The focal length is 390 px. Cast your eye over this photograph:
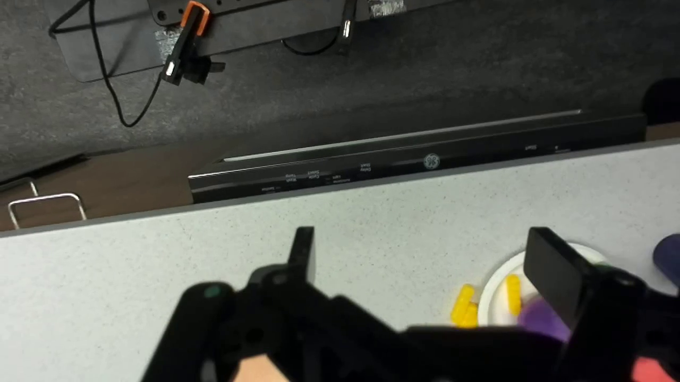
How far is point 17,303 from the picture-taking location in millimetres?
487

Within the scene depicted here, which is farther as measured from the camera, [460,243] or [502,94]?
[502,94]

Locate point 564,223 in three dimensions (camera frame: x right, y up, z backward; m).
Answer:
(0.261, -0.037, -0.458)

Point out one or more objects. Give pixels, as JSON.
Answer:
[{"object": "towel", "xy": [261, 370]}]

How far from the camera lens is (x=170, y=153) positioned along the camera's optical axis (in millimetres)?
1087

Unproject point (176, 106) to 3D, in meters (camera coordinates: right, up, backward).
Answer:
(-0.546, 0.283, -1.288)

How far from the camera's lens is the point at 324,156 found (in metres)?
0.486

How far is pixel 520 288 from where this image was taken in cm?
47.0

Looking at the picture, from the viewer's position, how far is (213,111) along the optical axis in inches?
50.89

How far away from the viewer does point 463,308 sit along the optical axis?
48.2cm

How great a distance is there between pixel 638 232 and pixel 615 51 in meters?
1.026

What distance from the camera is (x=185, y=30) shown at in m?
0.487

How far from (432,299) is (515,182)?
0.572 ft

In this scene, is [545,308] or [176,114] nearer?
[545,308]

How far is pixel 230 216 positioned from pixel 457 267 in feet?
0.914

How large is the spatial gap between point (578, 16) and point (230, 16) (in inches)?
45.13

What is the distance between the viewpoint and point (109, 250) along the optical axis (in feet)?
1.531

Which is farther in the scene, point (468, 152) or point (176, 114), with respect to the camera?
point (176, 114)
